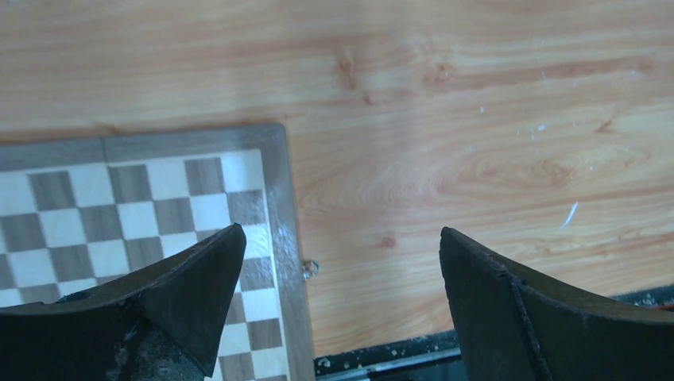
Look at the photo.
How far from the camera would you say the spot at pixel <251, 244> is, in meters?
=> Around 0.303 m
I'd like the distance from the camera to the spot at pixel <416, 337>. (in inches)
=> Around 14.9 in
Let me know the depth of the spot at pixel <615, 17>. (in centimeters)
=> Around 34.2 cm
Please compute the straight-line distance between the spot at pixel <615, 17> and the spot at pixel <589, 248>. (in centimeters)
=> Around 24.6 cm
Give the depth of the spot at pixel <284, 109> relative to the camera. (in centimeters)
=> Around 31.1 cm
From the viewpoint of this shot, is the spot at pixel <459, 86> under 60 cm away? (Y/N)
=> Y
